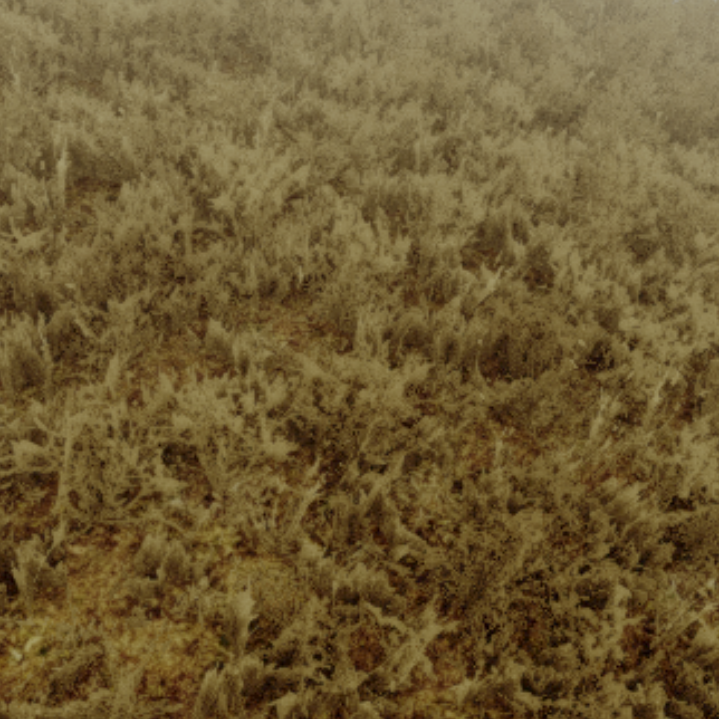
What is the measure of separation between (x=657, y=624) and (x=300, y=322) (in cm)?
249

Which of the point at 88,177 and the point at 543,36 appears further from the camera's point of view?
the point at 543,36

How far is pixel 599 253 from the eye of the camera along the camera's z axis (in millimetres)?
4751

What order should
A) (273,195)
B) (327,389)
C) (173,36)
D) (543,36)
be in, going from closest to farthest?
(327,389) < (273,195) < (173,36) < (543,36)

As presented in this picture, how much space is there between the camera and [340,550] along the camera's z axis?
136 inches

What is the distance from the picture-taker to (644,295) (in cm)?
499

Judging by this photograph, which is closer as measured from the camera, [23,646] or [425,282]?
[23,646]

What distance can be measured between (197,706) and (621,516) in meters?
2.12

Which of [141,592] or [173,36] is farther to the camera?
[173,36]

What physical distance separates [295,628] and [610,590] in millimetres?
1506

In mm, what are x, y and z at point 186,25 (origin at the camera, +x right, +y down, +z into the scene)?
(-1273, -2551, 5524)

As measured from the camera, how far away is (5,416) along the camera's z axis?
11.3ft

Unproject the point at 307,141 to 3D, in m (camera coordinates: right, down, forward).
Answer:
(-0.32, -1.45, 4.74)

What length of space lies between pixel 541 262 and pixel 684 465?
1864 millimetres

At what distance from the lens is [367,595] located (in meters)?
3.15

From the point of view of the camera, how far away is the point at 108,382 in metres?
2.86

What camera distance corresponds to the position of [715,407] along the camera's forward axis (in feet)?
13.6

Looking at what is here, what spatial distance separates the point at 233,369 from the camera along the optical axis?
4014 mm

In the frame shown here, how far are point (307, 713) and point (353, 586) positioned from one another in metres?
0.62

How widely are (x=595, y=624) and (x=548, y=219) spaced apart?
120 inches

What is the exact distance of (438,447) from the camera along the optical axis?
12.4 ft

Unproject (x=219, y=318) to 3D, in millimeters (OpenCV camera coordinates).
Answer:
(-713, -242, 4026)

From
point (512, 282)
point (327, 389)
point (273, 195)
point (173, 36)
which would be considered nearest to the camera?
point (327, 389)
